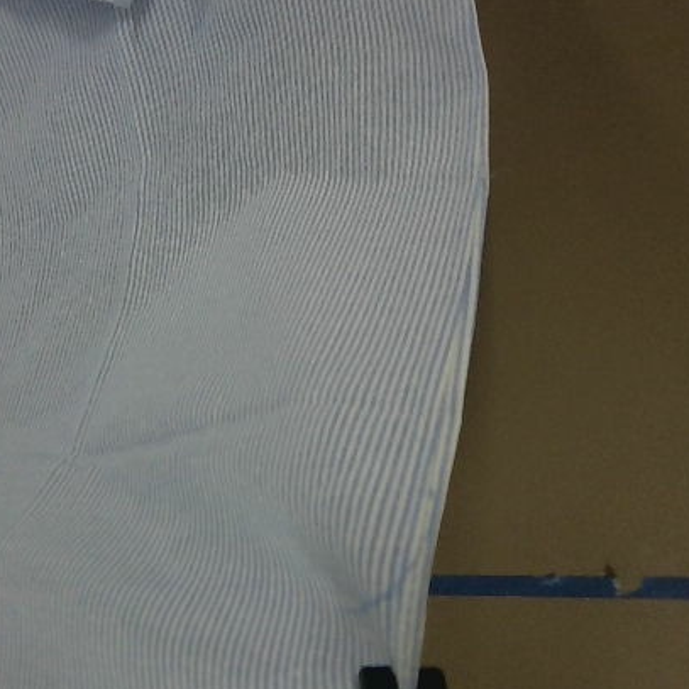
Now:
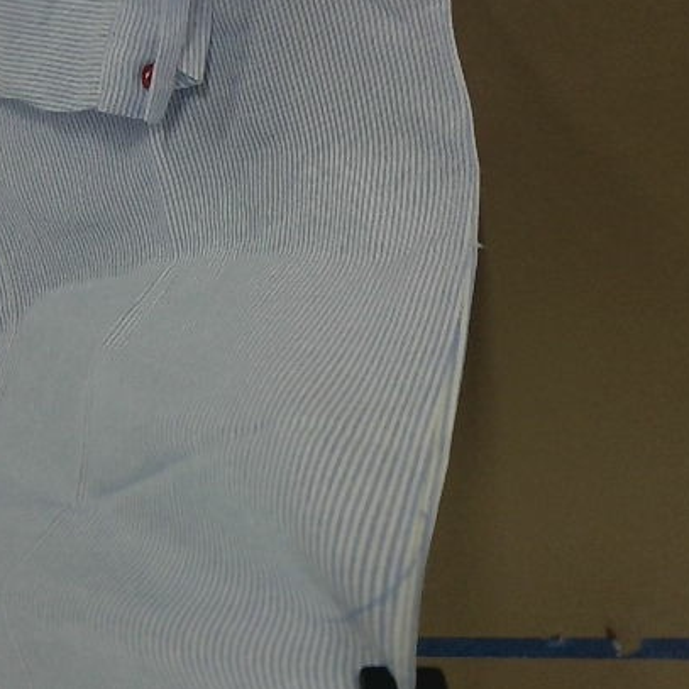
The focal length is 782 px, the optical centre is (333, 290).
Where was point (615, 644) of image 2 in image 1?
[614, 582]
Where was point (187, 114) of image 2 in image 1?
[159, 0]
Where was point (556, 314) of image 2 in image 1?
[566, 226]
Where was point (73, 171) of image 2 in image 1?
[33, 62]
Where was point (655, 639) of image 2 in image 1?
[656, 579]
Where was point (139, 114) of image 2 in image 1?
out of view
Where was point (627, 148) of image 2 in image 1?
[654, 37]
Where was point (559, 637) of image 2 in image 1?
[553, 576]
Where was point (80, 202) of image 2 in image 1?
[40, 97]
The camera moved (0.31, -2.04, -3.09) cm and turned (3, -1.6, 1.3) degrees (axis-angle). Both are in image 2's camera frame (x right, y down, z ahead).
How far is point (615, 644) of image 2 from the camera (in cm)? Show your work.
In image 1: (614, 582)
Lens distortion: small
Without the rotation = (614, 582) rotated by (-3, 1.6, -1.3) degrees = (652, 626)
Shift in x = 652 - 615 = 37 px
Pixels from centre = 652 - 333 = 319 px
Depth = (focal length × move right - pixels from centre × move ahead) / shift = (782 × 0.31 - 319 × (-3.09)) / 37 = (242.42 - (-985.71)) / 37 = 1228.13 / 37 = 33.2 cm
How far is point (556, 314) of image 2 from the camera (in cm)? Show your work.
In image 1: (566, 226)
Lens distortion: small
Without the rotation = (566, 226) rotated by (-3, 1.6, -1.3) degrees = (588, 261)
Shift in y = 261 - 314 = -53 px
Pixels from centre = 261 - 290 = -29 px
Depth = (focal length × move down - pixels from centre × move ahead) / shift = (782 × (-2.04) - (-29) × (-3.09)) / (-53) = (-1595.28 - 89.61) / (-53) = -1684.89 / (-53) = 31.8 cm
